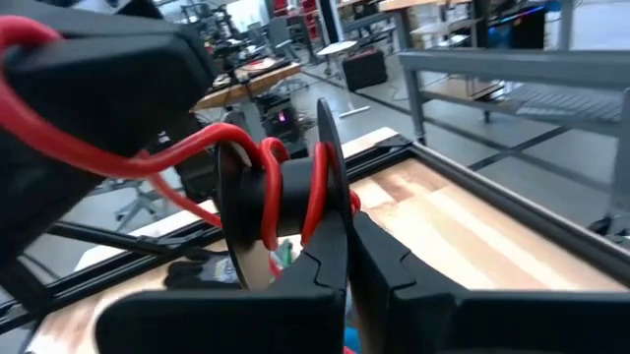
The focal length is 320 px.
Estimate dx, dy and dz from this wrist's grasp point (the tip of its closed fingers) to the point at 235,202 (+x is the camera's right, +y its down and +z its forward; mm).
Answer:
(-39, -9, 5)

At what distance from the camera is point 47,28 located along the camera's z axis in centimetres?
6.8

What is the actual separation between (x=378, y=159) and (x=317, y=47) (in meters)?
5.409

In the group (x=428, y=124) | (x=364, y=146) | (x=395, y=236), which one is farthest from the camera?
(x=428, y=124)

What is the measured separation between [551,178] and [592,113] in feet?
1.835

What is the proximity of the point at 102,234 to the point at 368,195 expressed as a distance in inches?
18.25

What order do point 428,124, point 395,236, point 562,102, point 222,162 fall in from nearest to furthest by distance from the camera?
point 222,162 → point 395,236 → point 562,102 → point 428,124

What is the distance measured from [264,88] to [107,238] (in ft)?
5.270

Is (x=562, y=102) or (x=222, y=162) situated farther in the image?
(x=562, y=102)

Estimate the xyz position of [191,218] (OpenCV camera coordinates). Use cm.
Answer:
(-26.7, 9.8, 69.6)

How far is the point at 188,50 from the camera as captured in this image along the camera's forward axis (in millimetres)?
67

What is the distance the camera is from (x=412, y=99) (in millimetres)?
2024

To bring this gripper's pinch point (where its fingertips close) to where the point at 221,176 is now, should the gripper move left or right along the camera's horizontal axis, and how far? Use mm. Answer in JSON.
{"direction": "left", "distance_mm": 42}

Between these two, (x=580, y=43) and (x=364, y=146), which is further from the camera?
(x=580, y=43)

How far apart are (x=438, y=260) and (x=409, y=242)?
0.050 m

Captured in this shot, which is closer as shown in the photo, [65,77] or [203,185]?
[65,77]

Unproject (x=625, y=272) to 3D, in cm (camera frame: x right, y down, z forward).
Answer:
(30.1, 9.5, 30.5)

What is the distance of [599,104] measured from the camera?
1.130m

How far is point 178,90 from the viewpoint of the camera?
0.069m

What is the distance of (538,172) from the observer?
5.393 feet

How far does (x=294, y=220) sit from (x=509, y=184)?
1831 millimetres

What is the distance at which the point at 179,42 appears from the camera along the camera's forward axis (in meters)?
0.065

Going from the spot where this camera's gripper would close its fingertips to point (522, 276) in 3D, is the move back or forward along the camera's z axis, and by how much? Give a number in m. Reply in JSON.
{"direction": "forward", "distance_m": 0.234}

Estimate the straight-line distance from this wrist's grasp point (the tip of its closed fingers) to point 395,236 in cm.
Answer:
37.6

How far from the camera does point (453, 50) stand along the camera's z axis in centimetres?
154.7

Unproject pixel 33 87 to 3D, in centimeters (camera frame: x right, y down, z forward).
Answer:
(-5.5, -1.7, 6.2)

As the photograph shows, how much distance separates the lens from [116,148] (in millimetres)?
74
